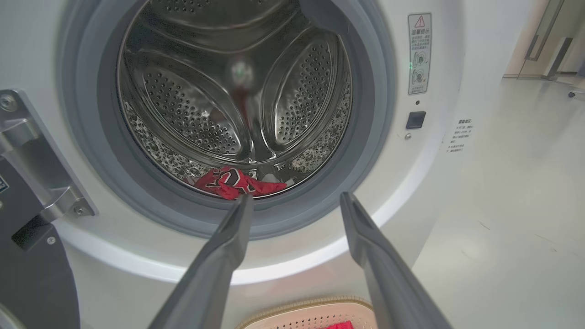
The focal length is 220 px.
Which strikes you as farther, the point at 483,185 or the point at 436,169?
the point at 483,185

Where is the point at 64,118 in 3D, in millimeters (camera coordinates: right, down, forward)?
(-187, -46, 172)

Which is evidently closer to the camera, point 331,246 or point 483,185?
point 331,246

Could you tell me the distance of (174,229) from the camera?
0.268m

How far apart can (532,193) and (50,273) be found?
1.357 meters

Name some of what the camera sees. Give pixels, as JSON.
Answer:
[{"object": "drum", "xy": [192, 105]}]

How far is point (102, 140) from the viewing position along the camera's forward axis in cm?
20.2

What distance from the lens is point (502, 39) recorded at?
0.200m

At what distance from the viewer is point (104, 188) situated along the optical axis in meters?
0.218

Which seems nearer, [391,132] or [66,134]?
[66,134]

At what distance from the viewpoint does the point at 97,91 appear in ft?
0.599

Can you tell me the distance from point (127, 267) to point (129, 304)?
0.320 feet

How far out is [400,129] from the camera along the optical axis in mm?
252

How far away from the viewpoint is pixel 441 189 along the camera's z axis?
309mm

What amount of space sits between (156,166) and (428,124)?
33.6 cm

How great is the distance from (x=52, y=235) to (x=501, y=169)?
1413mm

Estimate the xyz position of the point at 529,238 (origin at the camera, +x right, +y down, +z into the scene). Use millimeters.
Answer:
(759, 204, 679)

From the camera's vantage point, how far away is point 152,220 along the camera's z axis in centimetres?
25.7
